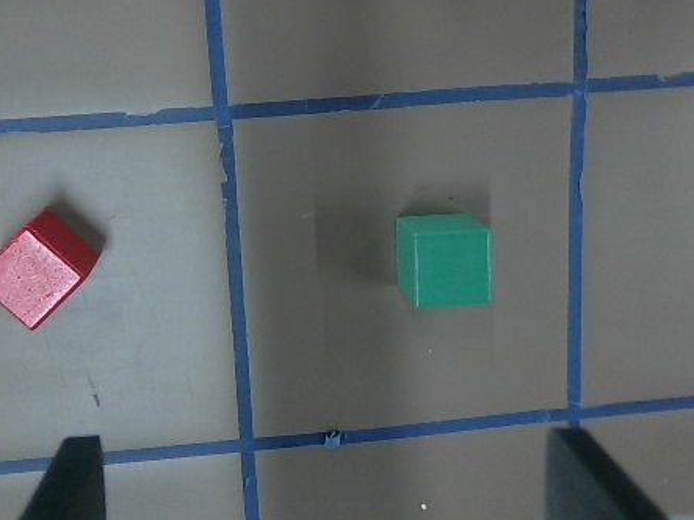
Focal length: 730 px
Question: left shift needed to align gripper with the red block at (44, 262)? Write 1 for yes and 0 for no.
Answer: 1

Question: What advance is still needed to bring the fingertips level with the red block at (44, 262)?
Answer: 10.9 in

